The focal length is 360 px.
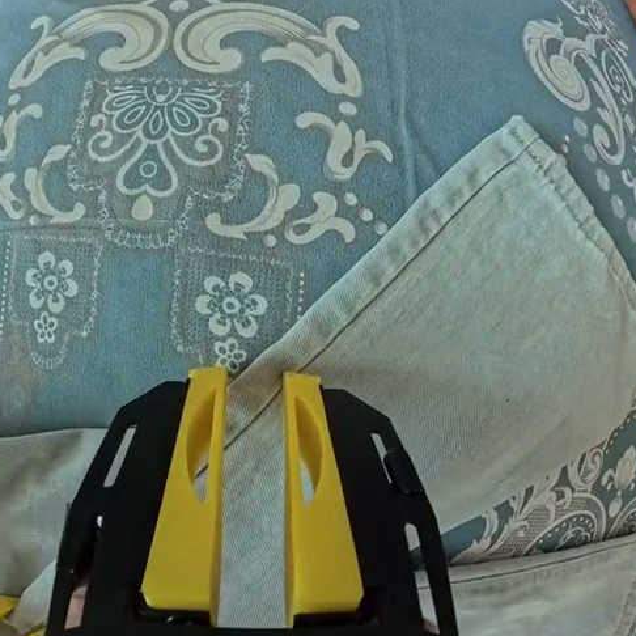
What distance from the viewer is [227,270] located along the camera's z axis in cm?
22.0

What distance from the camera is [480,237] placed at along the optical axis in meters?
0.244

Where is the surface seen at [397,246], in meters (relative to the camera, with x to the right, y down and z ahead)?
(0.051, -0.046, 0.235)

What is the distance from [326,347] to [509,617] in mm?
293

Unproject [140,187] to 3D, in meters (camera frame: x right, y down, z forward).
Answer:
(-0.111, -0.089, 0.214)

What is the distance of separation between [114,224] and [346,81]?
7.34 inches

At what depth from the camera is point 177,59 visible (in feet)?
0.725

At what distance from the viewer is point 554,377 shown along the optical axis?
0.246 meters

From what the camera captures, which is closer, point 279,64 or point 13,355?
point 13,355

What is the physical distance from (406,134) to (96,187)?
0.212 metres

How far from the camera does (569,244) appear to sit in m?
0.250

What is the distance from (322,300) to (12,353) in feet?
0.711

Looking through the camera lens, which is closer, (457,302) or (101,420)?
(101,420)

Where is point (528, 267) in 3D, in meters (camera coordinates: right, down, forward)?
(0.152, -0.040, 0.247)

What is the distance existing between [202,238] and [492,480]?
0.262 meters

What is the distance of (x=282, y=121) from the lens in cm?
23.0

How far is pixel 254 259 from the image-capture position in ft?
0.731

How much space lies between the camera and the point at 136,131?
215mm

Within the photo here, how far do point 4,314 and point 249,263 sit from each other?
178 millimetres

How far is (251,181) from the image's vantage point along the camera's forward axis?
0.740ft
